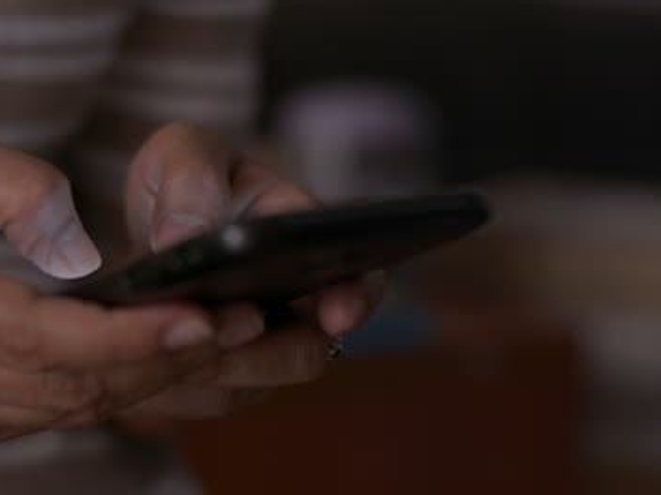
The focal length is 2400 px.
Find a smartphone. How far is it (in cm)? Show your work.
Location: (288, 254)
Edges: (70, 295), (487, 212)
Size in the image = sqrt((487 - 70)**2 + (295 - 212)**2) = 425 px
Physical size ~ 13.5 cm
Depth = focal length * physical size / size in the image = 2400 * 13.5 / 425 = 76.2 cm
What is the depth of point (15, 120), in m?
1.078
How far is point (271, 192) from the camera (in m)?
0.881
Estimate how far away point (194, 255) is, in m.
0.741
